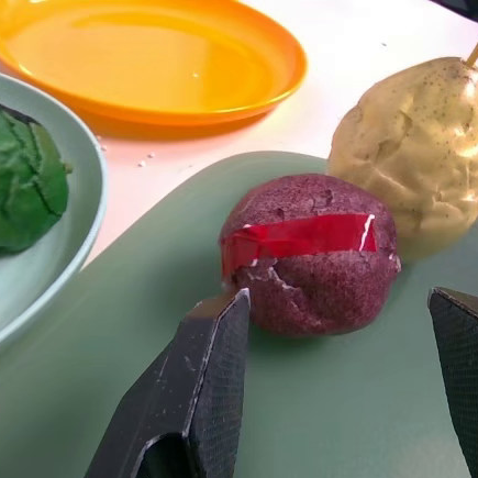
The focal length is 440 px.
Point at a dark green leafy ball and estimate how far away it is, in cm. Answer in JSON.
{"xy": [8, 186], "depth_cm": 14.8}
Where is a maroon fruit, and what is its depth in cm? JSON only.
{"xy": [325, 293], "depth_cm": 13.3}
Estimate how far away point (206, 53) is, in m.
0.323
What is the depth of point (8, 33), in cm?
26.1
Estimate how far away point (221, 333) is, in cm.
7.9
